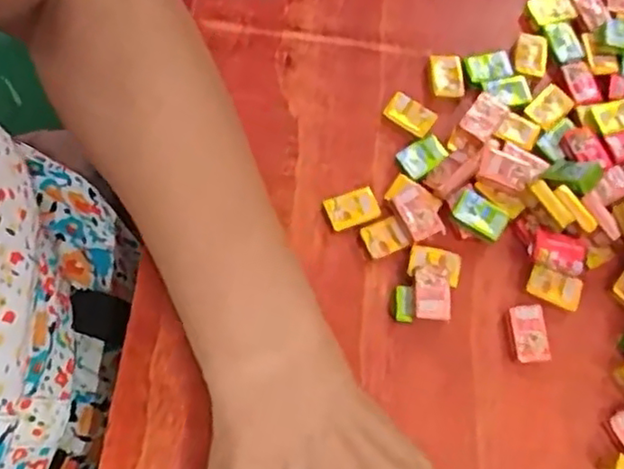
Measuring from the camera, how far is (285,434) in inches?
9.32

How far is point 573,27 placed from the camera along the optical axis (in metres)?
0.357

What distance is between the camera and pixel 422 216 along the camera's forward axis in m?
0.313

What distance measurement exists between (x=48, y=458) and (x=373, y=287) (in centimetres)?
16.7

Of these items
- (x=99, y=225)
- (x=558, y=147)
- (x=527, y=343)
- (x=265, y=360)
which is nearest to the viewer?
(x=265, y=360)

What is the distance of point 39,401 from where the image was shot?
0.912 feet

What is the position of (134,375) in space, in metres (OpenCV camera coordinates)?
(-0.082, 0.065, 0.299)

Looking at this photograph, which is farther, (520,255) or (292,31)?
(292,31)

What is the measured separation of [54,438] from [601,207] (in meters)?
0.276

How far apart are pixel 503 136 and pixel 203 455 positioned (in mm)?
217

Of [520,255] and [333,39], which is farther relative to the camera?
[333,39]

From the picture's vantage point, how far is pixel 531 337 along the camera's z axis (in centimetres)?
30.3

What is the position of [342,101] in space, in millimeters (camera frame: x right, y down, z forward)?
(16, -71, 345)

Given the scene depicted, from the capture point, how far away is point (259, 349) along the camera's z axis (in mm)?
237

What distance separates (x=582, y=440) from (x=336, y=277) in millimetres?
137

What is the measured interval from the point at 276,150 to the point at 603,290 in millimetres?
179

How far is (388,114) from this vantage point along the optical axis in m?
0.338

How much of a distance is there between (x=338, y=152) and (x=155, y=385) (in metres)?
0.148

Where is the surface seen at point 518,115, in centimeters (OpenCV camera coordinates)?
(10.9, -6.3, 33.9)

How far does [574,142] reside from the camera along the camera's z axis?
1.088 ft

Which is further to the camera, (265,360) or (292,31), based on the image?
(292,31)

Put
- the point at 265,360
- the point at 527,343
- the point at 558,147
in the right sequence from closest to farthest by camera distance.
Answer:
the point at 265,360, the point at 527,343, the point at 558,147

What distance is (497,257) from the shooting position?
1.059 feet
